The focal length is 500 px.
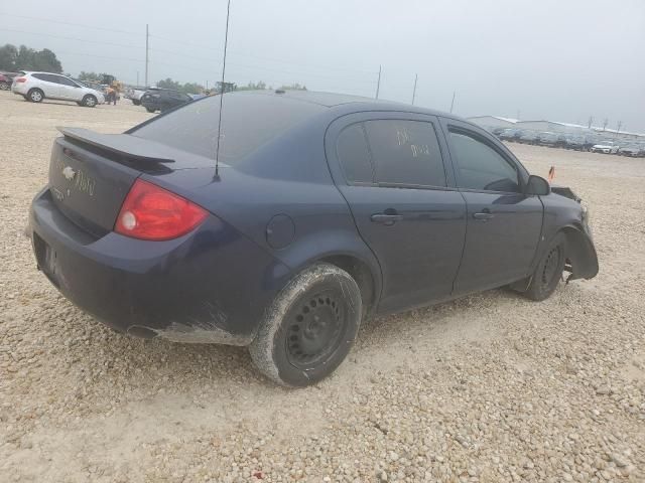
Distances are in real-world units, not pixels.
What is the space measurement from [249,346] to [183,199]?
0.86 meters

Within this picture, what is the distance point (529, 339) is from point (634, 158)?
53.1m

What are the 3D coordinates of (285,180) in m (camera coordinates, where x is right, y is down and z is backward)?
(-0.18, -0.30, -2.50)

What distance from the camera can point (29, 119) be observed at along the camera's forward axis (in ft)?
49.4

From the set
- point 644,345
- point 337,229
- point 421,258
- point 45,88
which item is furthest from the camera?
point 45,88

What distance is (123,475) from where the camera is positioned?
204cm

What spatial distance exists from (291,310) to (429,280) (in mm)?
1141

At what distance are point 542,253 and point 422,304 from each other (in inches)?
64.1

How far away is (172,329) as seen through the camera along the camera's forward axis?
2277 millimetres

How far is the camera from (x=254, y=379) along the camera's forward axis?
2.78 m

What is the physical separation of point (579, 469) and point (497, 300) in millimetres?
2180

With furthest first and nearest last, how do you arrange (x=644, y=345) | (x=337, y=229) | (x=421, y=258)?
1. (x=644, y=345)
2. (x=421, y=258)
3. (x=337, y=229)

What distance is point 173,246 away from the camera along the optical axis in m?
2.16

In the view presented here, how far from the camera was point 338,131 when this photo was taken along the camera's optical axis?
111 inches

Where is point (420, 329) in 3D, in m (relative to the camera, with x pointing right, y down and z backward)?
(0.72, 0.65, -3.71)

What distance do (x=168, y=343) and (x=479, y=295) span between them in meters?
2.82

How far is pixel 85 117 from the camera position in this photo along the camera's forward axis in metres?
18.2

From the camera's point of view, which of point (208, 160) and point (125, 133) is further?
point (125, 133)

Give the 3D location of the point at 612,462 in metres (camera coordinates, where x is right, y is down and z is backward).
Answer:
(1.44, 1.10, -2.51)

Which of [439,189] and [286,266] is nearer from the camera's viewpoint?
[286,266]

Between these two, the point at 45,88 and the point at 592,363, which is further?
the point at 45,88

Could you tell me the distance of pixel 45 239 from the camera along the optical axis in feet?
8.43

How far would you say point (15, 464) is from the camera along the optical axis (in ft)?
6.64
